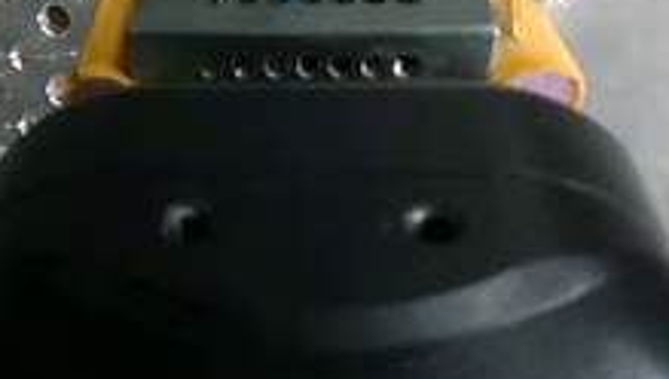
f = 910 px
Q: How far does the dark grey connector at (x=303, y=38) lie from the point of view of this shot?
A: About 4.6 inches.
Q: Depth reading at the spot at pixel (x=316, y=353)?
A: About 2.7 inches.
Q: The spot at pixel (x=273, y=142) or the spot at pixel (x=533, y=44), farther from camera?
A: The spot at pixel (x=533, y=44).
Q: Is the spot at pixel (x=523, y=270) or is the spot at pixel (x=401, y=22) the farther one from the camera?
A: The spot at pixel (x=401, y=22).
